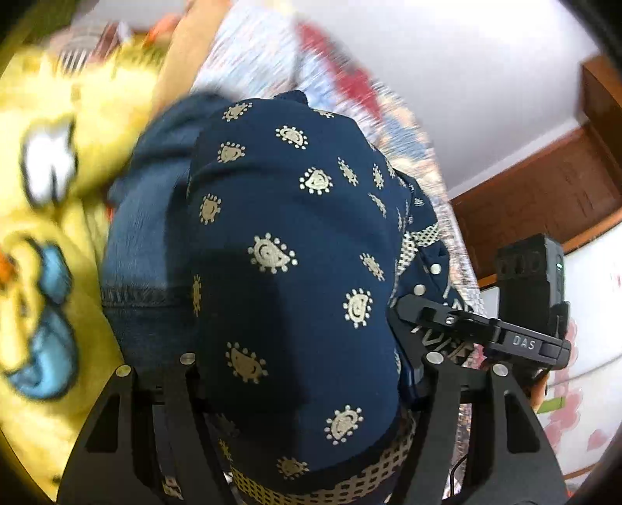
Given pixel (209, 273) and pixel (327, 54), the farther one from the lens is pixel (327, 54).
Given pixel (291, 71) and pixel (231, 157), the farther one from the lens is pixel (291, 71).
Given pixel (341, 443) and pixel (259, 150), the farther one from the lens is pixel (259, 150).
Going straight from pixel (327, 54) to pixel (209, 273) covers 37.8 cm.
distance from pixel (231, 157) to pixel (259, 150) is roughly 1.2 cm
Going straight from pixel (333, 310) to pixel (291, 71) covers 25.4 cm.
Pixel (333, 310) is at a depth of 7.1 cm.
